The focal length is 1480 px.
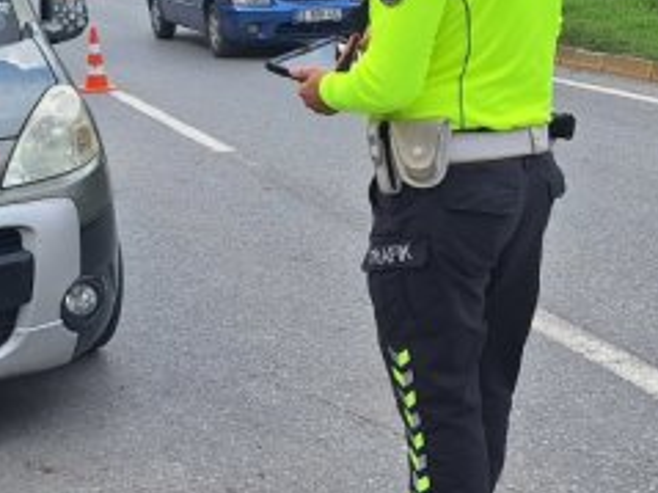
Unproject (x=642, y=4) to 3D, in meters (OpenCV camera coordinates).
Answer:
(3.79, -2.92, 17.55)

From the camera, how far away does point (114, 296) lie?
15.0ft

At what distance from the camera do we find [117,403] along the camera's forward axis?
4.70 meters

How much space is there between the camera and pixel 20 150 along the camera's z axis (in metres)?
4.30

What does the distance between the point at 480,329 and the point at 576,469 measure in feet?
3.69

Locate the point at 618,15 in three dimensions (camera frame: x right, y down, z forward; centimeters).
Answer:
(324, -259, 1633)

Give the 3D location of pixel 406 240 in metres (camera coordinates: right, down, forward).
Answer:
(0.16, -0.01, 3.04)

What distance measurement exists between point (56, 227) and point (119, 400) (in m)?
0.74

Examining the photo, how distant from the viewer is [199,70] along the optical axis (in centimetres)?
1420

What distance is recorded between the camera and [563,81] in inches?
507

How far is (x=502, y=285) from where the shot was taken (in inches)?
126

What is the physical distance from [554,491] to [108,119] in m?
7.33

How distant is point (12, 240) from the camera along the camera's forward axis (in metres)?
4.18

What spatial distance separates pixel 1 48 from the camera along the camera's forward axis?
484cm

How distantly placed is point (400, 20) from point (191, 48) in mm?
13937

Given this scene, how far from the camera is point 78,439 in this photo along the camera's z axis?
442cm
